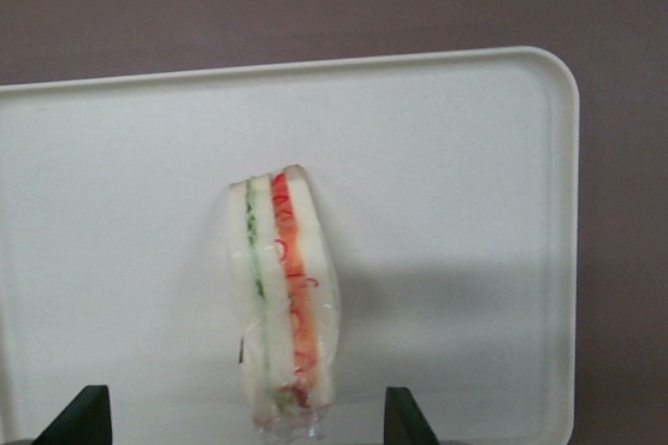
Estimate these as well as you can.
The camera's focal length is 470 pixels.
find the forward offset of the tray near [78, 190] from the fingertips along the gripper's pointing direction 0.148 metres
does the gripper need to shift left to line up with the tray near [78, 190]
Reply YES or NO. YES
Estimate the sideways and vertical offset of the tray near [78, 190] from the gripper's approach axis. left 0.120 metres and up 0.063 metres
